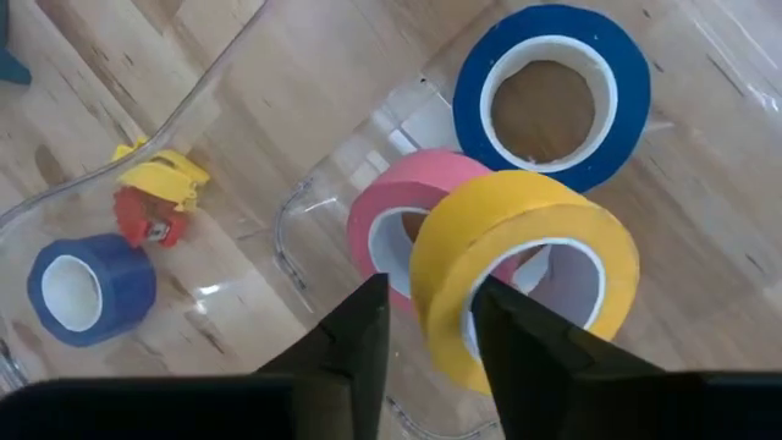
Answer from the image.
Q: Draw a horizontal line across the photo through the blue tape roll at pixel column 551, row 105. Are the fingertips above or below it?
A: below
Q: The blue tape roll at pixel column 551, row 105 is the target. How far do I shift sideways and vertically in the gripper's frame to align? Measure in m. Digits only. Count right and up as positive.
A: [0.047, 0.044]
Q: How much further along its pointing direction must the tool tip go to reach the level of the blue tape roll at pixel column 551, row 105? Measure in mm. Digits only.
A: 59
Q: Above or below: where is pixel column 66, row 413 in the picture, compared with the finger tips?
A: below
